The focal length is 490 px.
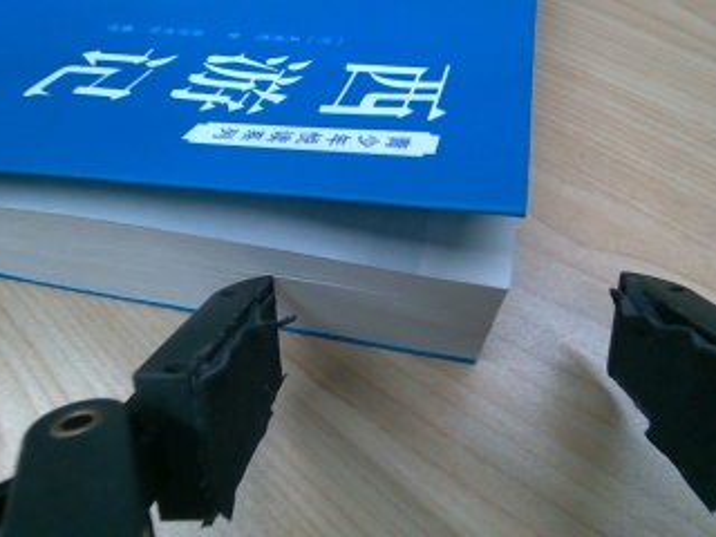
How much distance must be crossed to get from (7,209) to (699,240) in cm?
16.0

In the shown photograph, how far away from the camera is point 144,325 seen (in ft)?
0.405

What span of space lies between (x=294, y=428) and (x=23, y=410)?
0.061m

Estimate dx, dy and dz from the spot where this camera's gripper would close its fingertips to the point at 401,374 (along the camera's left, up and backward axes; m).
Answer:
(0.009, -0.018, 0.000)

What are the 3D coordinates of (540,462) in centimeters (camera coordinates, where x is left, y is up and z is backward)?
(-3.9, -4.1, -9.9)

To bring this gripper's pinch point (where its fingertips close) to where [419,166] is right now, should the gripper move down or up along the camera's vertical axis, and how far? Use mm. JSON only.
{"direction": "up", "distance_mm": 24}

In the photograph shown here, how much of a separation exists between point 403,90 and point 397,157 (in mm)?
21

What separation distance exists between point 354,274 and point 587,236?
0.229 ft

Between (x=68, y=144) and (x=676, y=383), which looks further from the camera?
(x=68, y=144)

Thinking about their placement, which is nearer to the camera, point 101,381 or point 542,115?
point 101,381

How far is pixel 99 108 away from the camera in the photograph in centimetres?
10.4

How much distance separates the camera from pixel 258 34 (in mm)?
117

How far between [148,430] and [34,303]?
87 mm

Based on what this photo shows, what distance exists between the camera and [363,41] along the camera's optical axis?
0.109 m

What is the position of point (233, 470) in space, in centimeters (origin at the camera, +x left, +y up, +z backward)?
(1.7, -2.9, -7.1)

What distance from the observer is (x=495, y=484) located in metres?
0.098

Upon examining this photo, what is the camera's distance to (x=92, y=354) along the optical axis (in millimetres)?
121

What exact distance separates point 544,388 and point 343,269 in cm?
5.4

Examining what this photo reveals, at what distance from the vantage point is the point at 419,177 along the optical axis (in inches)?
3.13

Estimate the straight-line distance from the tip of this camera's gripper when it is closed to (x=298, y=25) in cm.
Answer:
7.3

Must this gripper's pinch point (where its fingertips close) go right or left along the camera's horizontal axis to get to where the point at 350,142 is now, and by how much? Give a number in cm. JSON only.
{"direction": "left", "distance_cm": 2.0}

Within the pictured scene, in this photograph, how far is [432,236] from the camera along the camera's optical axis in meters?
0.090

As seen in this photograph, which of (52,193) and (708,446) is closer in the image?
(708,446)

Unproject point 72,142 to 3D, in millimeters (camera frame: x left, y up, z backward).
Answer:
(54, 24, -97)

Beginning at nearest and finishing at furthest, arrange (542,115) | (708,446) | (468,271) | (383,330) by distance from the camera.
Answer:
(708,446)
(468,271)
(383,330)
(542,115)

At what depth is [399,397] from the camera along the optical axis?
0.109 m

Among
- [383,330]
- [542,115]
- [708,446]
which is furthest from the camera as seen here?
[542,115]
